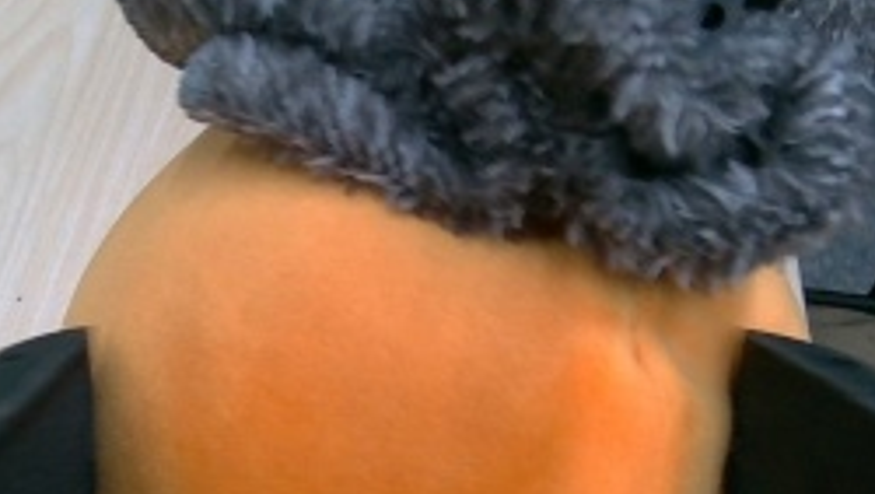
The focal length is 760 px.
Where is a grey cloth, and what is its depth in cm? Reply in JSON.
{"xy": [512, 68], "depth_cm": 8.2}
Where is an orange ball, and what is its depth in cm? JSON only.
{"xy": [425, 474], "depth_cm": 7.7}
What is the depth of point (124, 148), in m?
0.24
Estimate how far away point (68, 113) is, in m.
0.25
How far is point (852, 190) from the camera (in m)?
0.08
